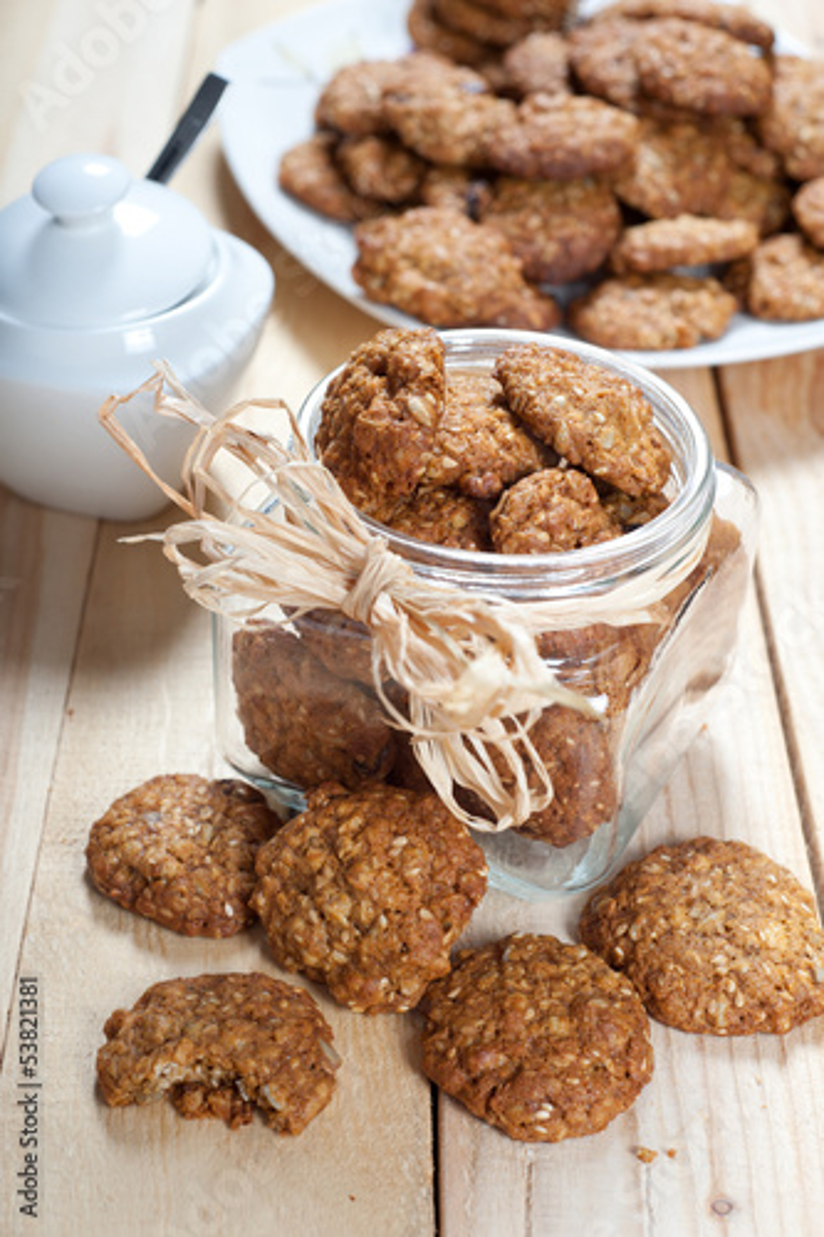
How far away from the viewer does the raffia bow at (382, 592) sit?
56.6 cm.
Which lies at the greater depth: the lid knob at (80, 189) or the golden brown cookie at (221, 1052)?
The more distant is the lid knob.
How far off is the cookie leaning against jar at (369, 894) from whoever took this picture?
It's about 58.1 cm away.
How far apart, point to point, are the golden brown cookie at (221, 1052) and the point at (755, 684)?
23.2 cm
Do you think the point at (412, 171) or the glass jar at (612, 666) is closer to the camera?
Looks like the glass jar at (612, 666).
The point at (60, 439) — depth?
Looks like 71.7 cm.
